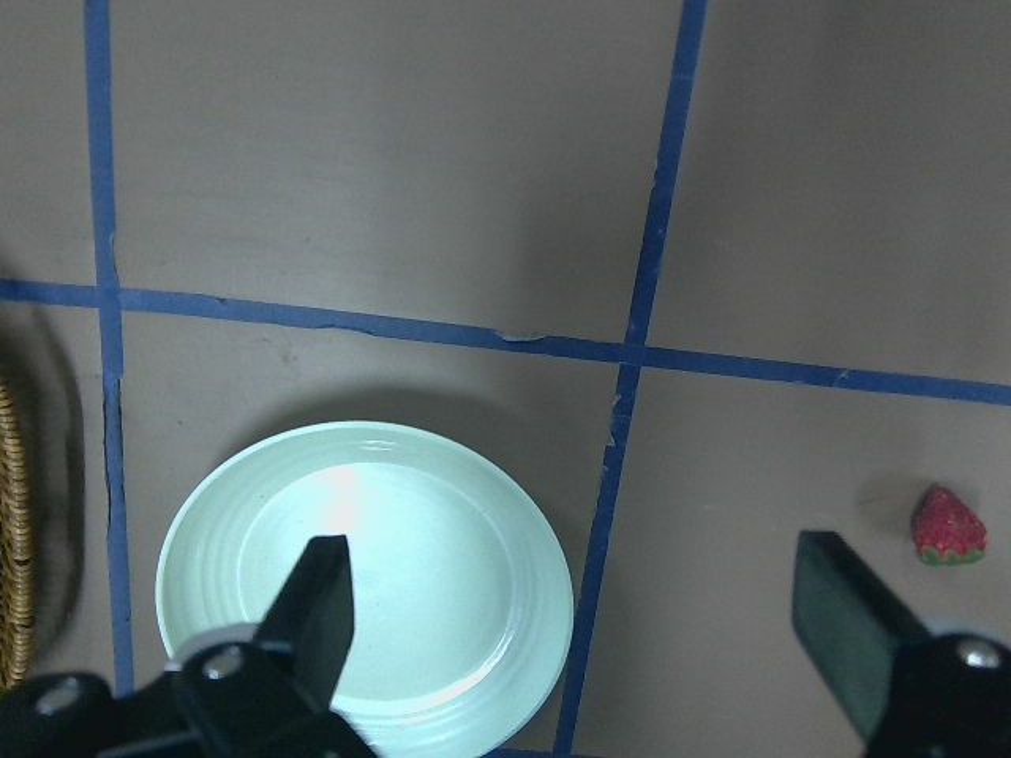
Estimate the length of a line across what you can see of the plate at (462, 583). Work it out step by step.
Actual size ≈ 19.0 cm
Edges: (193, 491), (560, 667)
Size in the image = √((560 - 193)² + (667 - 491)²) = 407 px
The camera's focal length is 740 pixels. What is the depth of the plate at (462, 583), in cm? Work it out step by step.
Distance = focal length × actual size / size in the image = 740 × 19.0 / 407 = 34.5 cm
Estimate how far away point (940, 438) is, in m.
0.355
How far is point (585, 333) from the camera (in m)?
0.336
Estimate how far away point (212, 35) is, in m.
0.298
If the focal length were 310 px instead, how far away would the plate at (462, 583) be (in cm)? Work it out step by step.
Distance = focal length × actual size / size in the image = 310 × 19.0 / 407 = 14.5 cm
